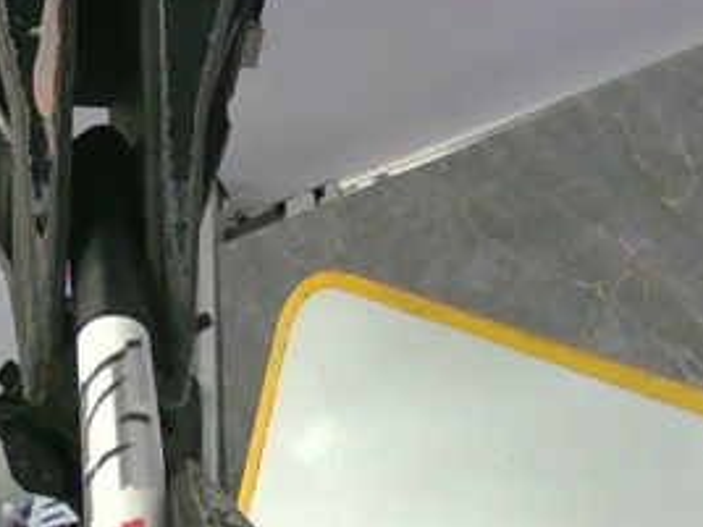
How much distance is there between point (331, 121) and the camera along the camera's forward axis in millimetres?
855

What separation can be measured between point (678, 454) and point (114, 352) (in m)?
0.20

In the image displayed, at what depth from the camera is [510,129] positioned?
77.5cm

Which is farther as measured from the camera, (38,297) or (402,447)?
(402,447)

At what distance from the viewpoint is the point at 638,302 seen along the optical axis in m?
0.63

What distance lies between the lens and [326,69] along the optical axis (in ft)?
2.72

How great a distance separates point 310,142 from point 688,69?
0.25 metres

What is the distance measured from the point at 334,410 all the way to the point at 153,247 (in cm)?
23.2

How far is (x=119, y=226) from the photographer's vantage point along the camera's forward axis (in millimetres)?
168

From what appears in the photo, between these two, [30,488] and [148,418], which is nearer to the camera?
[148,418]

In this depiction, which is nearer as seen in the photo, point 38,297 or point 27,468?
point 38,297

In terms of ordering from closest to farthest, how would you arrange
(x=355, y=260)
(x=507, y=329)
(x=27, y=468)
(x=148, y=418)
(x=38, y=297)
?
(x=148, y=418) → (x=38, y=297) → (x=507, y=329) → (x=27, y=468) → (x=355, y=260)

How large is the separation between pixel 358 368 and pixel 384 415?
19 millimetres

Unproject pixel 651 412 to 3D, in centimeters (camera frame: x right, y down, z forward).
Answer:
(7.5, 3.9, 31.4)

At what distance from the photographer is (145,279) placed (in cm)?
16.6

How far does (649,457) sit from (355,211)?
47.7 centimetres

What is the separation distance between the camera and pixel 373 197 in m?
0.78

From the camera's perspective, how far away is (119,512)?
0.426 ft

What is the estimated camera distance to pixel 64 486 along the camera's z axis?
55.1 centimetres

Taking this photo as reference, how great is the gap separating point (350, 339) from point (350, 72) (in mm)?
468

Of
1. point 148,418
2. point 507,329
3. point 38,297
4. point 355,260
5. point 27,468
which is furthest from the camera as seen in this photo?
point 355,260

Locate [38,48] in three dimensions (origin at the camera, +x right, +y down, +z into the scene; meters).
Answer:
(-0.046, -0.032, 0.163)

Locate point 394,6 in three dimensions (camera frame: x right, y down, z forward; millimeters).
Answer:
(23, -171, 804)
